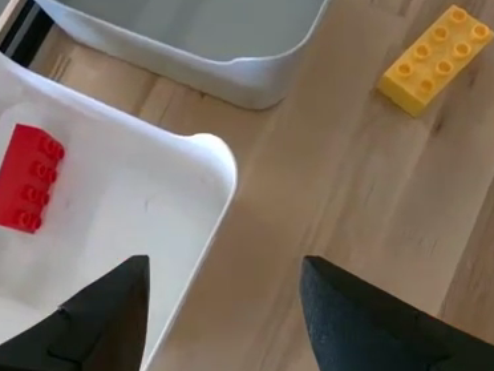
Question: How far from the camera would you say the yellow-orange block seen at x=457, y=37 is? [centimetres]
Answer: About 26 cm.

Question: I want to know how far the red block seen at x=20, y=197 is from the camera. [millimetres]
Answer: About 262 mm.

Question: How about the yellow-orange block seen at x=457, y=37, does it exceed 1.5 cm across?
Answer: Yes.

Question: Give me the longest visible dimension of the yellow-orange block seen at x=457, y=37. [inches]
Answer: About 3 in.

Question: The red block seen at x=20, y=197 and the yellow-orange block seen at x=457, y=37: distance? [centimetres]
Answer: About 28 cm.

